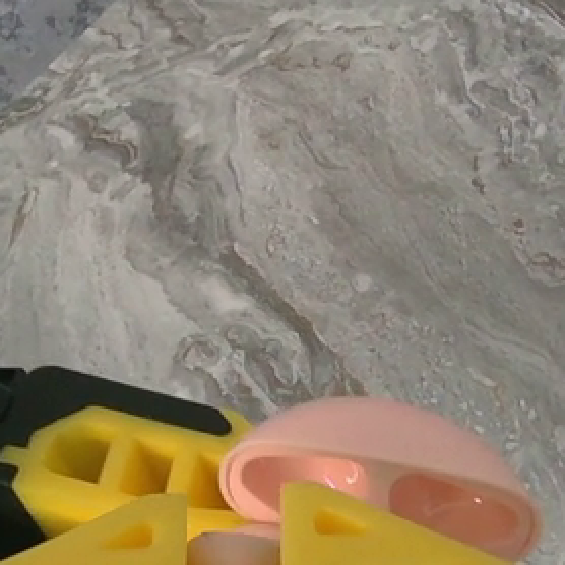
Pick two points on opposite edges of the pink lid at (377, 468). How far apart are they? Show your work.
Real size ≈ 4.2 cm
Endpoints: (234, 447), (525, 491)
Size in the image = sqrt((525 - 234)^2 + (491 - 447)^2) = 294 px
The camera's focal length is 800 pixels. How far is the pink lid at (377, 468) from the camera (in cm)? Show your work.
Distance from the camera = focal length * real size / size in the image = 800 * 4.2 / 294 = 11.4 cm
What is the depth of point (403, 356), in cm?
39.4
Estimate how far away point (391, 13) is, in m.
0.527
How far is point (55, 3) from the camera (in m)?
0.701
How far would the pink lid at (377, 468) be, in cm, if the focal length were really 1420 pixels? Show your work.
Distance from the camera = focal length * real size / size in the image = 1420 * 4.2 / 294 = 20.3 cm
